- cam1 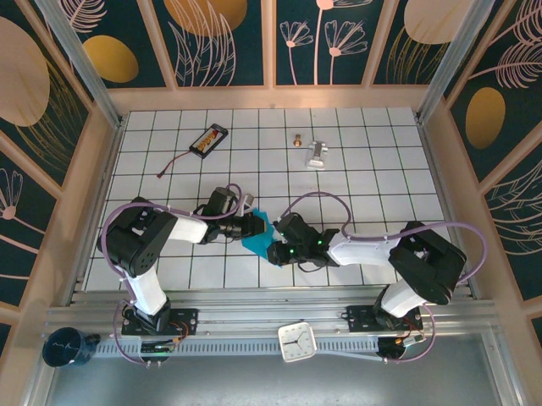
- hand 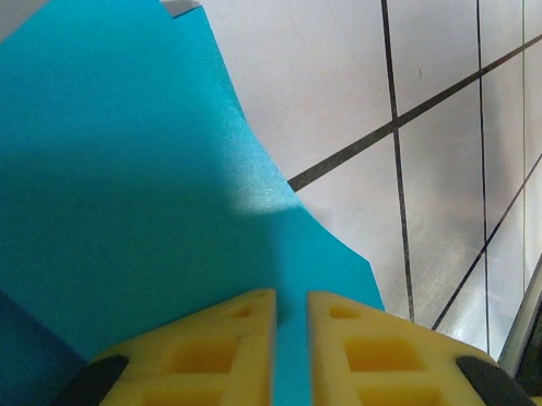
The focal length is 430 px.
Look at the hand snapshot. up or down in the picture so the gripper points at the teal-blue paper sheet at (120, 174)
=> up
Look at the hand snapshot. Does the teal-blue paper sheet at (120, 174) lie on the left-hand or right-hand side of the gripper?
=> left
